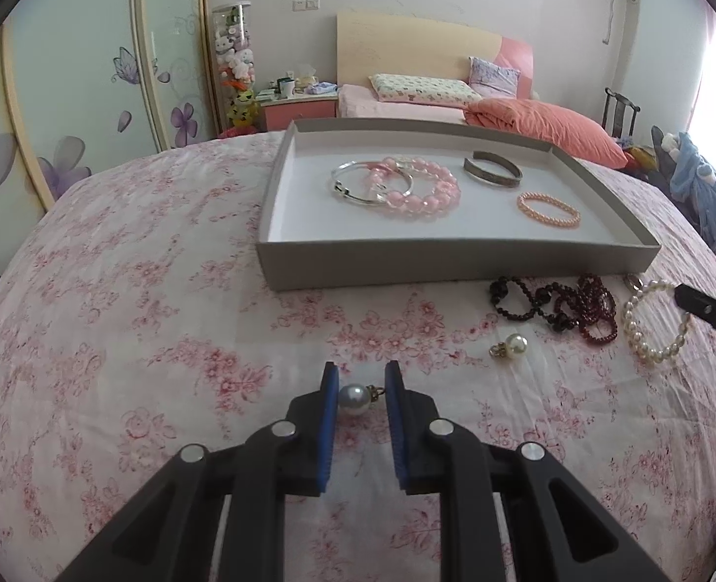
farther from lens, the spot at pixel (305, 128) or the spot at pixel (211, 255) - The spot at pixel (305, 128)
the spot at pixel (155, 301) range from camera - 158 mm
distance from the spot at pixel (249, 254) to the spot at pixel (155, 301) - 70 mm
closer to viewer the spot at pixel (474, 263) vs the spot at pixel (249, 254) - The spot at pixel (474, 263)
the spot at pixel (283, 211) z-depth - 211 mm
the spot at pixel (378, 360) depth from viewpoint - 139 mm
